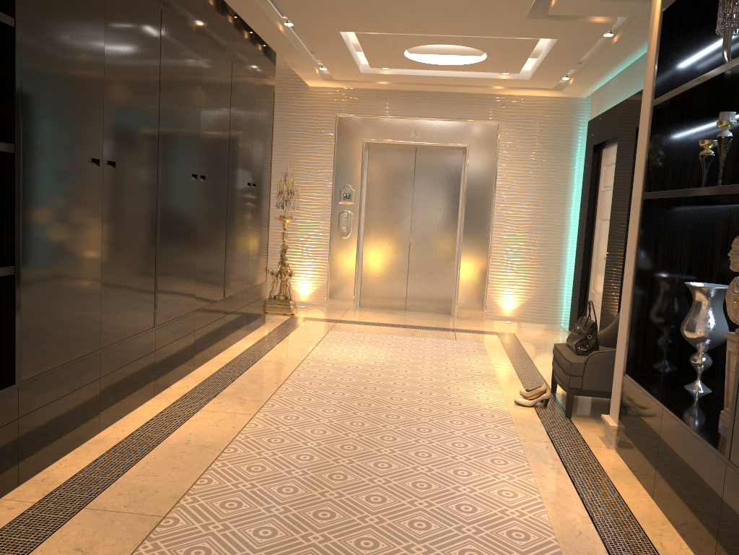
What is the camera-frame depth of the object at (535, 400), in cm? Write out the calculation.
Edge pixels: (514, 402), (550, 390)
Real size across the line of sight ~ 24.7 cm
Apparent size = sqrt((550 - 514)**2 + (402 - 390)**2) = 38 px
Focal length ~ 640 px
Depth = focal length * real size / apparent size = 640 * 24.7 / 38 = 416.0 cm
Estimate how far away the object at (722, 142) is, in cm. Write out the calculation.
Edge pixels: (723, 111), (704, 186)
Real size across the line of sight ~ 35.3 cm
Apparent size = sqrt((723 - 704)**2 + (186 - 111)**2) = 77 px
Depth = focal length * real size / apparent size = 640 * 35.3 / 77 = 293.4 cm
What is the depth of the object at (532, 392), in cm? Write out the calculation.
Edge pixels: (520, 397), (547, 386)
Real size across the line of sight ~ 20.3 cm
Apparent size = sqrt((547 - 520)**2 + (397 - 386)**2) = 29 px
Depth = focal length * real size / apparent size = 640 * 20.3 / 29 = 448.0 cm
